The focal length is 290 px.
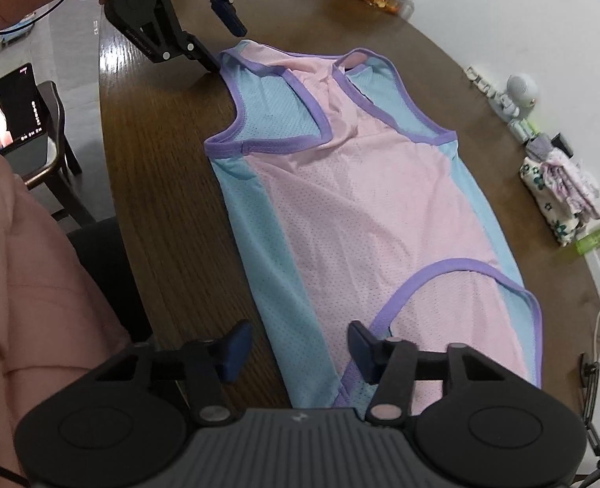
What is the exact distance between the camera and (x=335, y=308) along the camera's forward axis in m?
0.18

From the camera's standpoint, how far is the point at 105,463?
0.03m

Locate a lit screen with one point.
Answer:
[15,108]

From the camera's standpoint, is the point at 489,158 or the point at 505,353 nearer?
the point at 505,353

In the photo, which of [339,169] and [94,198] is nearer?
[339,169]

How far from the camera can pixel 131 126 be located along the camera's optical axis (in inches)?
7.84

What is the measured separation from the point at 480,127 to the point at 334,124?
341 mm

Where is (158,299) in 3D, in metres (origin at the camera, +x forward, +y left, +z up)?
(0.153, 0.082, -0.031)

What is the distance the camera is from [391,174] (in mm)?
256

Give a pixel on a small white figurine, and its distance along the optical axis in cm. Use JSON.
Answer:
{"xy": [517, 93], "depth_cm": 44.5}

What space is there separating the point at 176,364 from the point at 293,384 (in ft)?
0.31

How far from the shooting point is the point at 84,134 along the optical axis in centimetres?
95.4

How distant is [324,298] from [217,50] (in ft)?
0.98

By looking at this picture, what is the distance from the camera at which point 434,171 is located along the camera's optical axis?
0.918ft

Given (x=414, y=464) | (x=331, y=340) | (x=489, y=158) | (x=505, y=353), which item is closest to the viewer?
(x=414, y=464)

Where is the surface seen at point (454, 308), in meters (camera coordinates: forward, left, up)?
(0.215, -0.129, -0.053)

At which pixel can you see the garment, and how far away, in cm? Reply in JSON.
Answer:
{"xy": [361, 207], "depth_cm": 21.5}

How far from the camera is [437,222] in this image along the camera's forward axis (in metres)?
0.25

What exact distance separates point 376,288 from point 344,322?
0.04 m

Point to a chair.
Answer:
(54, 120)

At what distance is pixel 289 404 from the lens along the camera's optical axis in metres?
0.15
